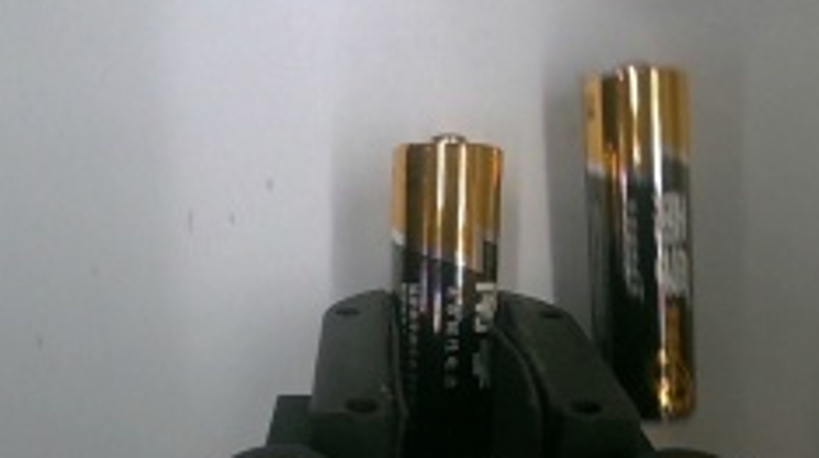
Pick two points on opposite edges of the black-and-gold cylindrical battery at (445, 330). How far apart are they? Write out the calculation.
True span ~ 1.1 cm
Opposite edges: (400, 330), (488, 330)
Span in the image = 488 - 400 = 88 px
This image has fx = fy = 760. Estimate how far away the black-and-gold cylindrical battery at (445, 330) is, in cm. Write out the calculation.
Distance from the camera = focal length * true span / span in the image = 760 * 1.1 / 88 = 9.5 cm
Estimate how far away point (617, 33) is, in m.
0.113
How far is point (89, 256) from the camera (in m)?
0.116
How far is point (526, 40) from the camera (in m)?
0.113
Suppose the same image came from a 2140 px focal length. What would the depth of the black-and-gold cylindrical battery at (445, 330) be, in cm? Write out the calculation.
Distance from the camera = focal length * true span / span in the image = 2140 * 1.1 / 88 = 26.8 cm
